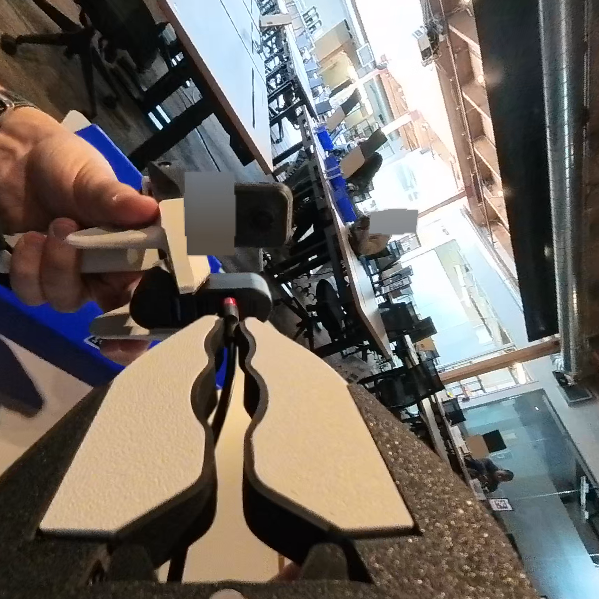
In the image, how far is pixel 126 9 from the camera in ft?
6.014

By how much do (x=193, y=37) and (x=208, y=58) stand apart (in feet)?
0.308

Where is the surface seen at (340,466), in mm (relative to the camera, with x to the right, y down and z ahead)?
(7, 33, 73)

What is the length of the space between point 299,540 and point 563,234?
575.6 centimetres

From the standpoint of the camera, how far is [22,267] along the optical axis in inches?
7.52

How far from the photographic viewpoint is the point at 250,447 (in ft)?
0.243

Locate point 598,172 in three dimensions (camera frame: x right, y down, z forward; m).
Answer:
(2.931, -1.208, 4.620)

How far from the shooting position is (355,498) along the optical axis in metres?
0.067

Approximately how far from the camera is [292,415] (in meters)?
0.084

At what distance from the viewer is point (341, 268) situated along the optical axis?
10.223 feet

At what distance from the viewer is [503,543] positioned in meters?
0.064

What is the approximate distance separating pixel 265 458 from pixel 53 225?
18.8cm

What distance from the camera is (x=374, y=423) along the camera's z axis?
0.278ft

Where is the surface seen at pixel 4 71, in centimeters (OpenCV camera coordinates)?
(-126.8, -96.0, 157.1)

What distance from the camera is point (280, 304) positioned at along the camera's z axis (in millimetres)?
3608

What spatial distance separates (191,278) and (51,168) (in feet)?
0.449
